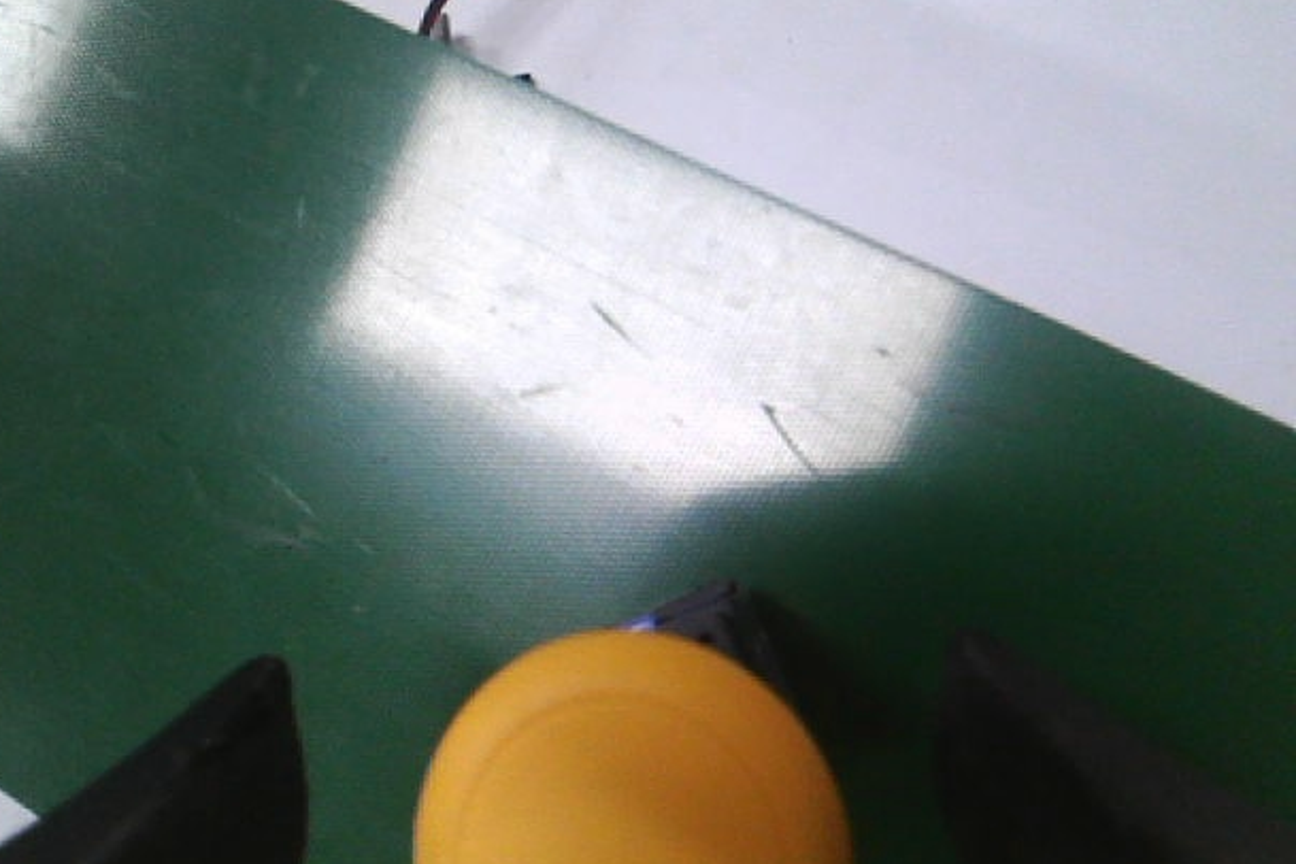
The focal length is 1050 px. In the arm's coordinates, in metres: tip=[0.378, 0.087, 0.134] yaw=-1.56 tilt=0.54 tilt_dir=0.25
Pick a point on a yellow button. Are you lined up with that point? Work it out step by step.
Yellow button: pixel (630, 816)
Going straight down, the gripper lands at: (634, 729)
Error right in the image ≈ 0.003 m
Error up in the image ≈ -0.005 m
Image right, in the arm's axes = (cos(yaw), sin(yaw)) = (cos(-1.56), sin(-1.56)) = (0.011, -1.000)
Image up, in the arm's axes = (-sin(yaw), cos(yaw)) = (1.000, 0.011)
Move = error right * image right + error up * image up = 0.003 * (0.011, -1.000) + (-0.005) * (1.000, 0.011) = (-0.005, -0.003) m
Target = tip + move = (0.378, 0.087) + (-0.005, -0.003) = (0.373, 0.084) m
Length of the move = sqrt((-0.005)^2 + (-0.003)^2) = 0.006 m
Lined up (within 0.02 m)? 0.006 < 0.02, so yes
